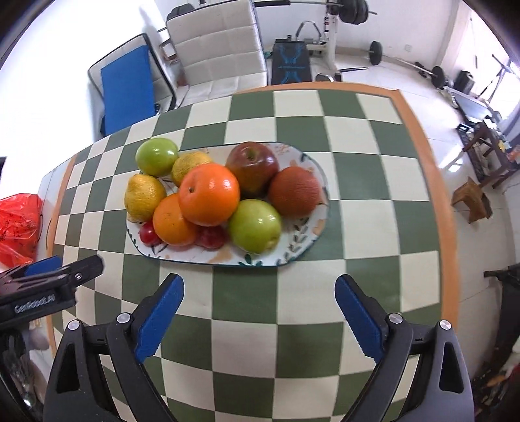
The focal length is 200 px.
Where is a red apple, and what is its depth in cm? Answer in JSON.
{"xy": [253, 169], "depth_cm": 20.0}
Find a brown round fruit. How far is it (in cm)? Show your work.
Pixel: (295, 192)
Edge pixels: (276, 174), (313, 210)
Span in pixels = √((313 - 276)² + (210 - 174)²) = 52 px
Physical span ≈ 5.2 cm
Distance = focal length × physical span / span in pixels = 200 × 5.2 / 52 = 20.0 cm
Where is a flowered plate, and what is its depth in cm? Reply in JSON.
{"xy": [292, 250], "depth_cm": 21.0}
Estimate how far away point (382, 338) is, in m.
0.06
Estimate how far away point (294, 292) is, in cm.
21.7
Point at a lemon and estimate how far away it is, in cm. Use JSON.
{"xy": [144, 197], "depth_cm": 21.2}
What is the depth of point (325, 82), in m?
0.31
